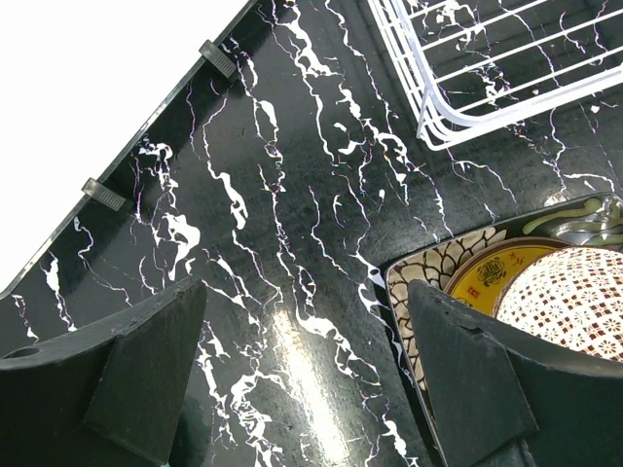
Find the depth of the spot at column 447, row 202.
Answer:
About 31.3 centimetres
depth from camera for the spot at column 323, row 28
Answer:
About 33.6 centimetres
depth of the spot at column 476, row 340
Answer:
About 9.0 centimetres
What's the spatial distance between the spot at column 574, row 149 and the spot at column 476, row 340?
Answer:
About 29.7 centimetres
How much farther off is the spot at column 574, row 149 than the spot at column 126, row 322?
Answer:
About 21.5 centimetres
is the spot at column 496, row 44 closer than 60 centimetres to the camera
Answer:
Yep
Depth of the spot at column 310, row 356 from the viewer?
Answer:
About 31.1 centimetres
